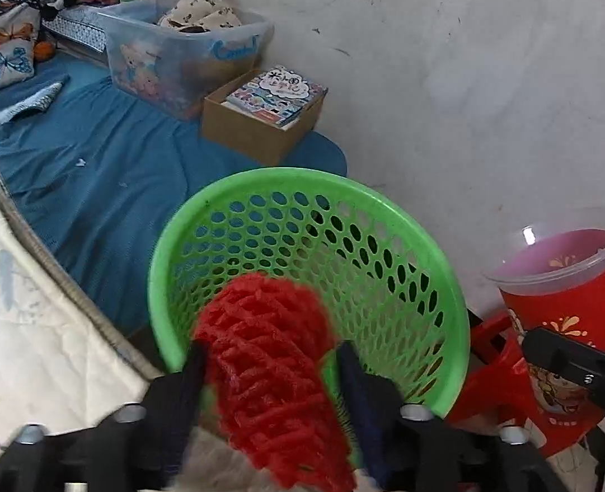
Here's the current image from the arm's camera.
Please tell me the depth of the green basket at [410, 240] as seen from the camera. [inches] 13.4
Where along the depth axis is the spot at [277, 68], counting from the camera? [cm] 87.3
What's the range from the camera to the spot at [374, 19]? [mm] 674
